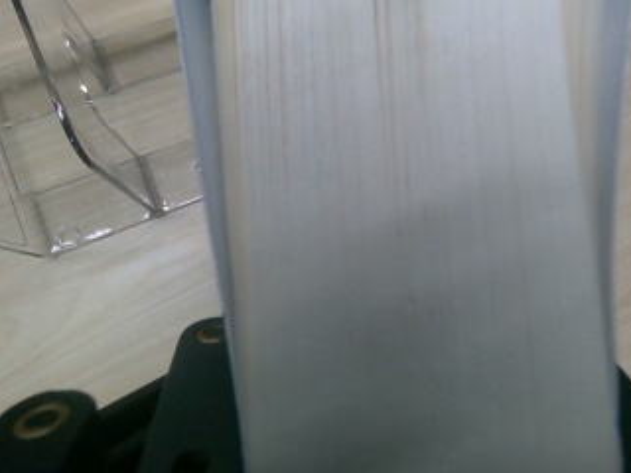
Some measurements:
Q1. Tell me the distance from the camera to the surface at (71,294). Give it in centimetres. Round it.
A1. 29cm

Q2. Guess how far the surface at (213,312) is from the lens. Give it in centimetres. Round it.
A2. 30cm

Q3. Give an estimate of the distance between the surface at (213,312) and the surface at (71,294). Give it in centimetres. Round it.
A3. 10cm

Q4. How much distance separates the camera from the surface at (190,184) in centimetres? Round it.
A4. 31cm

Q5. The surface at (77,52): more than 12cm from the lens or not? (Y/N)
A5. Y

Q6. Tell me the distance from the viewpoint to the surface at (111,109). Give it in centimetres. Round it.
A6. 31cm

